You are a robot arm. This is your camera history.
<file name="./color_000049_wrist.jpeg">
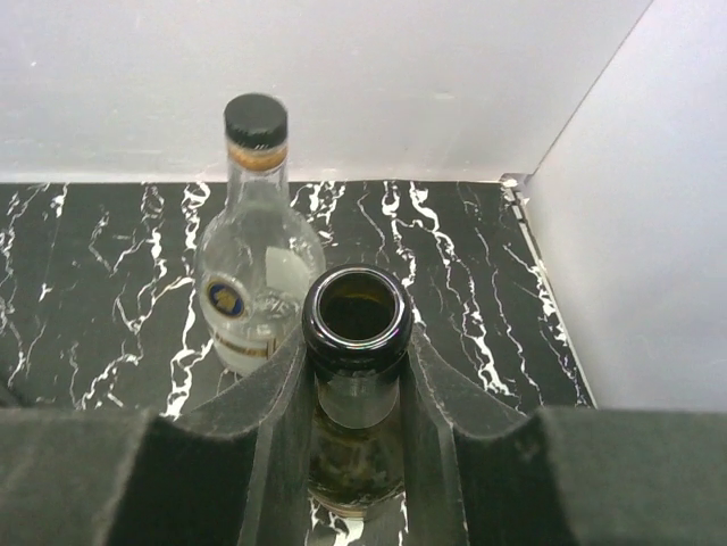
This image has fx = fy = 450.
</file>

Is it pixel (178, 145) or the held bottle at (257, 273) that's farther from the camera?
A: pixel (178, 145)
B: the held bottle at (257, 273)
A
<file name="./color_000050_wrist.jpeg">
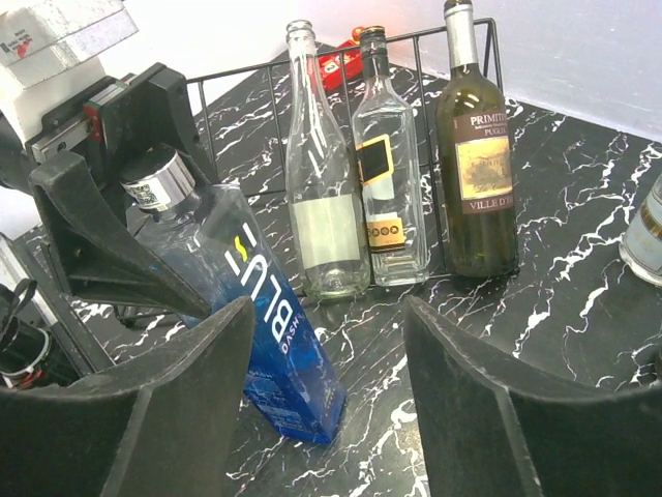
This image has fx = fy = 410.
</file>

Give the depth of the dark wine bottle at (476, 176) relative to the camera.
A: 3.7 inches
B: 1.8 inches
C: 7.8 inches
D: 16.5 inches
D
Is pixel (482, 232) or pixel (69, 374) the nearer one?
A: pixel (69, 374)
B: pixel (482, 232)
B
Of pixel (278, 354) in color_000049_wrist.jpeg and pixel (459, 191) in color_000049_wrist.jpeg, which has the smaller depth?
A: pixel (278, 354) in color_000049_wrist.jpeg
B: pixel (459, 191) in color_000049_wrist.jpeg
A
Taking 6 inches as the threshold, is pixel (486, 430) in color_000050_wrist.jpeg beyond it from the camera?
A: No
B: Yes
A
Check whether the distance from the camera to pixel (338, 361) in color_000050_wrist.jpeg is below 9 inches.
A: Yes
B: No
B
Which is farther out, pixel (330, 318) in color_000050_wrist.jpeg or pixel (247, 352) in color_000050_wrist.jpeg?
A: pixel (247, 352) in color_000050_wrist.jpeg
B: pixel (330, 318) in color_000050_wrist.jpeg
B
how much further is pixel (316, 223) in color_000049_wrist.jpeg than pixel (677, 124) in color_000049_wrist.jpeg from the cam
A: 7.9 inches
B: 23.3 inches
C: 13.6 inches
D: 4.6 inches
D
